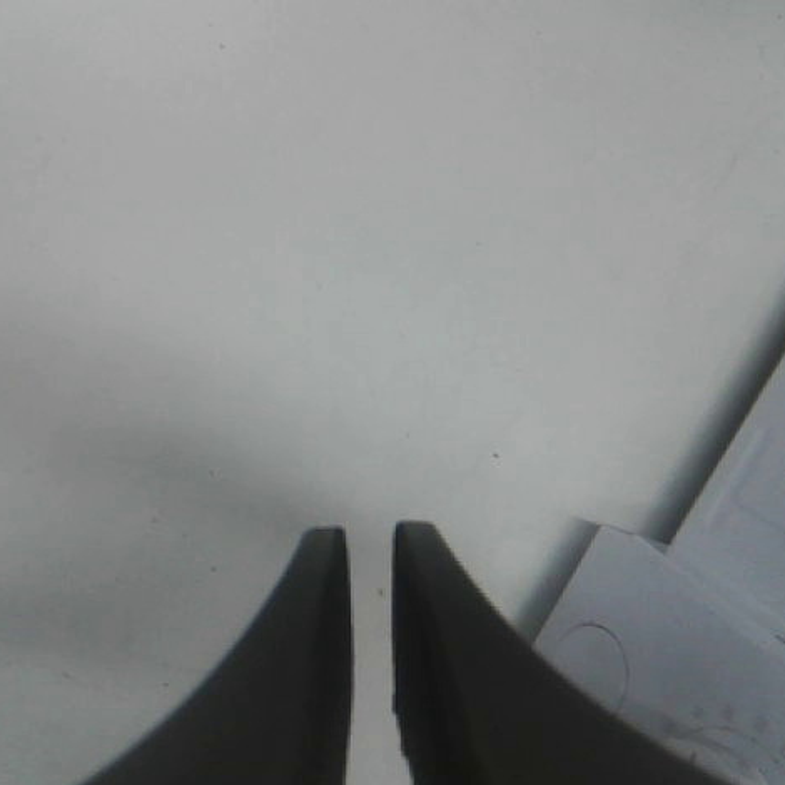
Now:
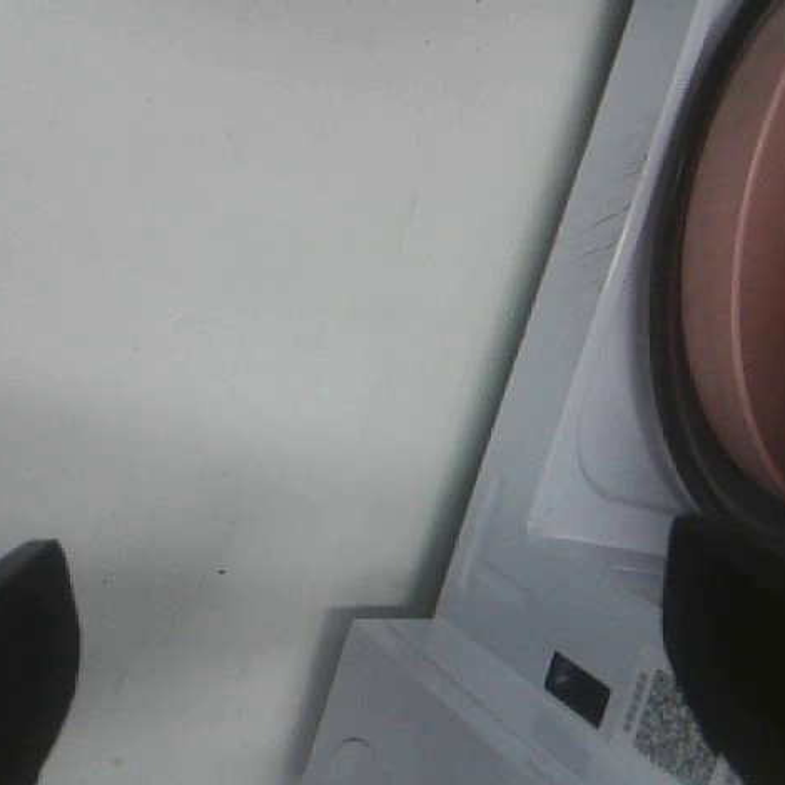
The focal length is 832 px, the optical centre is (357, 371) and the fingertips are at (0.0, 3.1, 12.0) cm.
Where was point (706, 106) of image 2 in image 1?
out of view
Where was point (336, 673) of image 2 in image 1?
[576, 570]
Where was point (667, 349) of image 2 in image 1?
out of view
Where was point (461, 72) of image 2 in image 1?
out of view
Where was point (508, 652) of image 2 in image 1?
[752, 581]
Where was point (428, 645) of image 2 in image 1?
[674, 561]
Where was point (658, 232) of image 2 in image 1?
out of view
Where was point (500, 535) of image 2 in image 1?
[760, 478]
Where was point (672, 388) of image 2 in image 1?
out of view
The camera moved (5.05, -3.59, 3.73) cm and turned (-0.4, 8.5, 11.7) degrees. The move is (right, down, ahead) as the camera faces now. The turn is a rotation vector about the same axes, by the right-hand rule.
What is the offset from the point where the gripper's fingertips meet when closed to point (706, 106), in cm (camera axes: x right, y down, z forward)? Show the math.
In image 1: out of view, so can't triangulate
Estimated depth ≈ 26.3 cm
Right of the camera ≈ 10.9 cm
Down from the camera ≈ -8.3 cm
From the fingertips = (right, down, depth) − fingertips = (10.9, -8.3, 26.3) − (0.0, 3.1, 12.0) = (10.9, -11.4, 14.3) cm
Between the fingers? no
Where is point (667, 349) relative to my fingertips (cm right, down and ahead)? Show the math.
In image 1: out of view, so can't triangulate
Estimated depth ≈ 27.1 cm
Right of the camera = (x − centre x) × depth ÷ focal length = (667 − 357) × 27.1 ÷ 832 = 10.1 cm
Down from the camera = (y − centre y) × depth ÷ focal length = (349 − 371) × 27.1 ÷ 832 = -0.7 cm
From the fingertips = (right, down, depth) − fingertips = (10.1, -0.7, 27.1) − (0.0, 3.1, 12.0) = (10.1, -3.8, 15.1) cm
Between the fingers? no
